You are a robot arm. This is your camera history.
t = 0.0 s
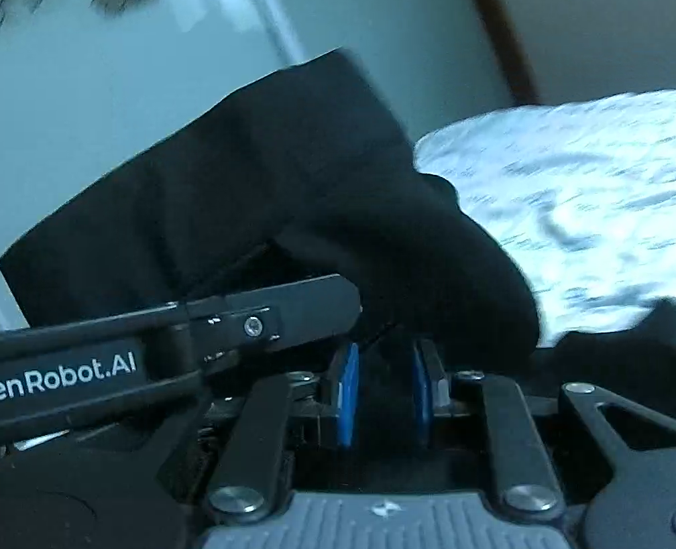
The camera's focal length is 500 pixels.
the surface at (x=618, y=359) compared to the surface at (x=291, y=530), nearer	surface at (x=291, y=530)
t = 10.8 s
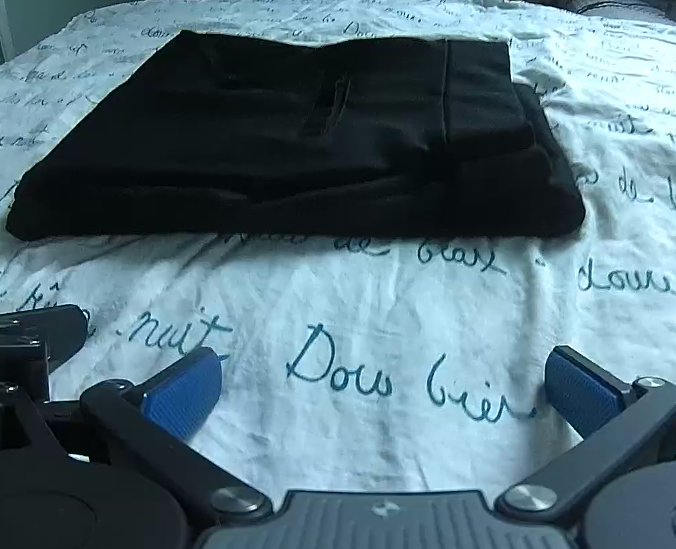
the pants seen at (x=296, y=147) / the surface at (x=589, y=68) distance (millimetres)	280
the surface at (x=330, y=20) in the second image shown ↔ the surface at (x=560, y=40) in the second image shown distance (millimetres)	241
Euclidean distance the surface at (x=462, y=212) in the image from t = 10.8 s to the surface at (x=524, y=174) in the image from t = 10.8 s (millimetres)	27
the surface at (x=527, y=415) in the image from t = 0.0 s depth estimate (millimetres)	77
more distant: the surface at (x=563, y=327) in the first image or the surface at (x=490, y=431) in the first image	surface at (x=563, y=327) in the first image
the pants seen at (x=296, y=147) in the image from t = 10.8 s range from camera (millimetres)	204
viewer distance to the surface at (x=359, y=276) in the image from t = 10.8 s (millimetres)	171
